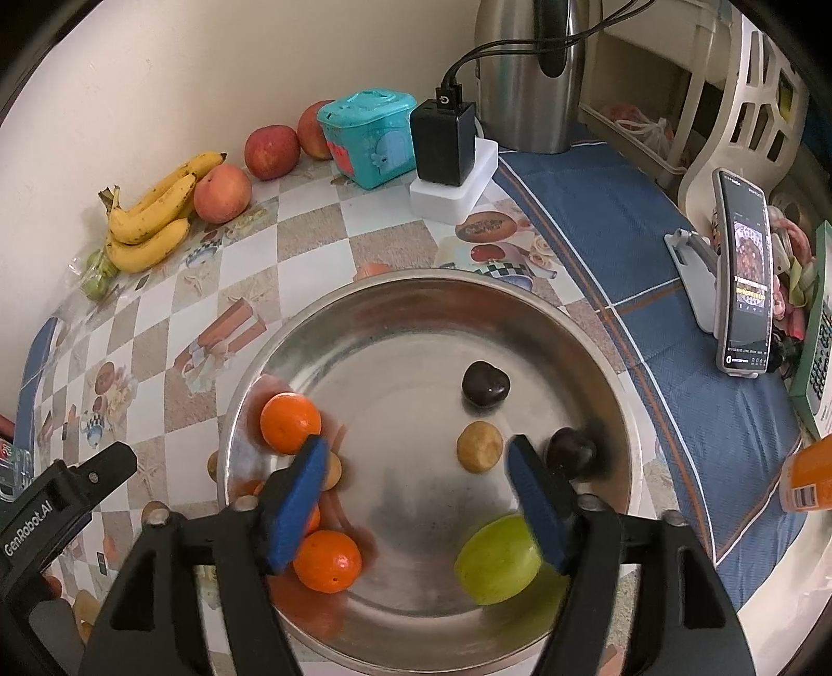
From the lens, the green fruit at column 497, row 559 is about 120 millimetres away.
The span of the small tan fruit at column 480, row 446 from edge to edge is 28 millimetres.
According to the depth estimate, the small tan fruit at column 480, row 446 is 156 millimetres from the camera.
